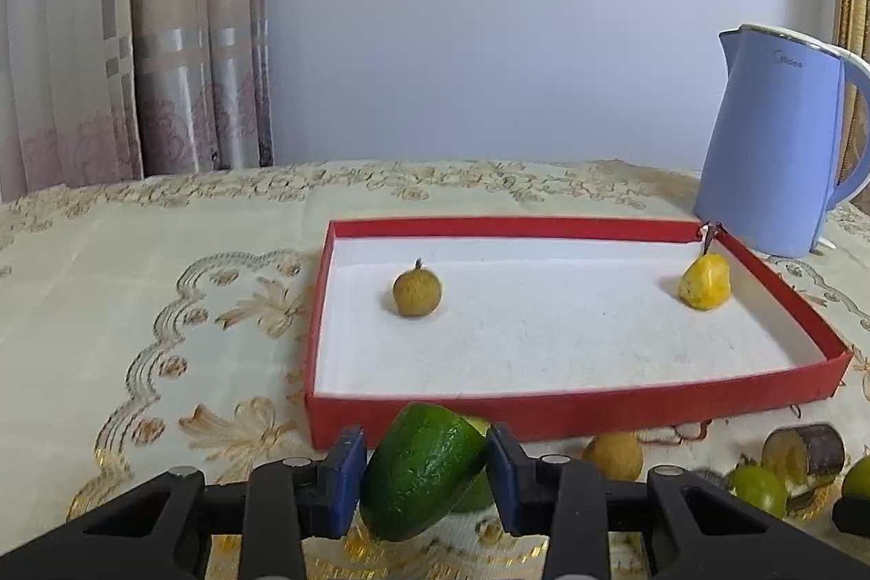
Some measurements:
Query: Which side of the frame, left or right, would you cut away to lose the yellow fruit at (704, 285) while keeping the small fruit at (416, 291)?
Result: right
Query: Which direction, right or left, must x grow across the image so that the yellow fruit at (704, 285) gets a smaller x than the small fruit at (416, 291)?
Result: left
